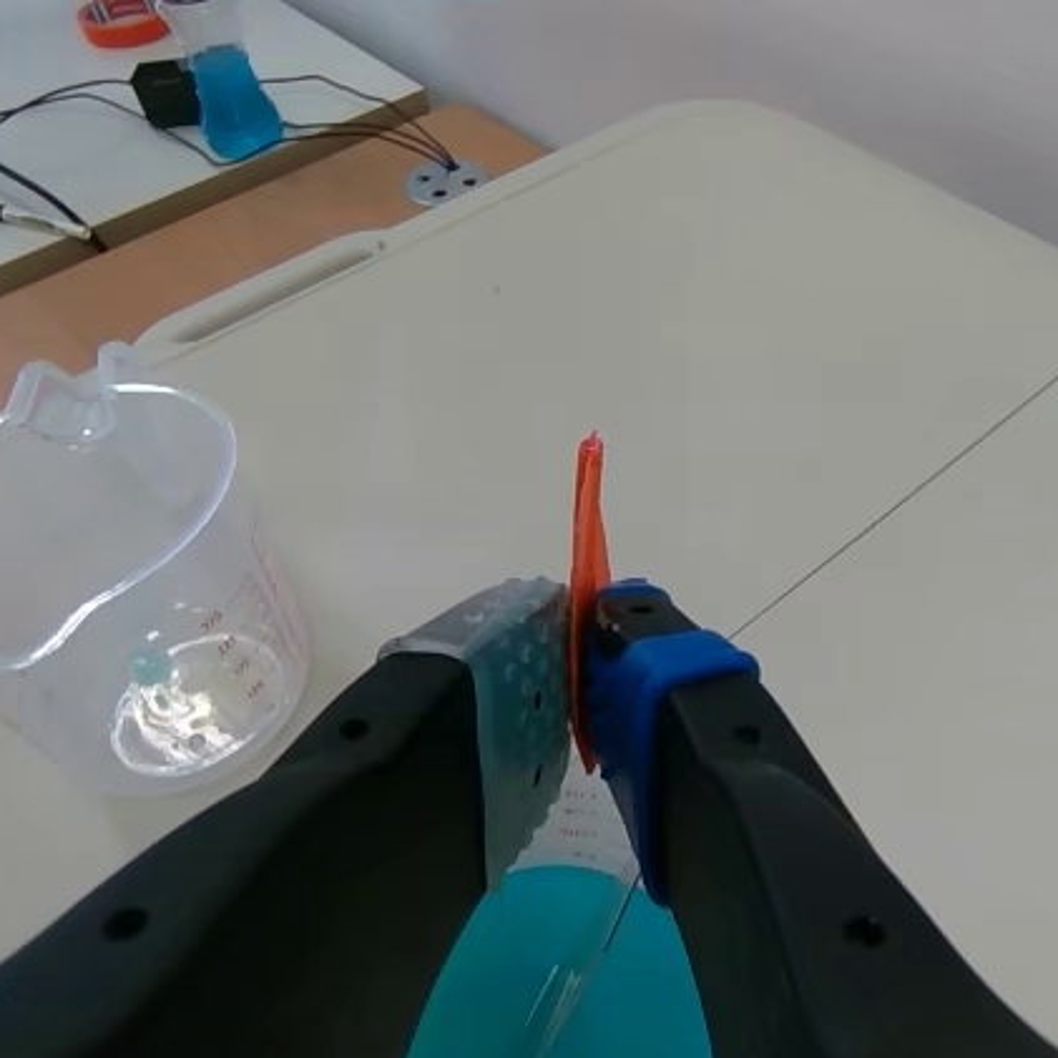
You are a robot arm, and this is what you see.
From the camera's view, a person staring at the blue liquid at (239, 119) hears 'look at the blue solution at (629, 1041)'. Which way do they turn, right or left?
right
If pixel size alone were used to judge real size, would that method underestimate or overestimate the blue solution at (629, 1041) relative to the blue liquid at (239, 119)?
overestimate
Turn the picture a quarter turn clockwise: would the blue solution at (629, 1041) be below or above the blue liquid at (239, 119)?
below
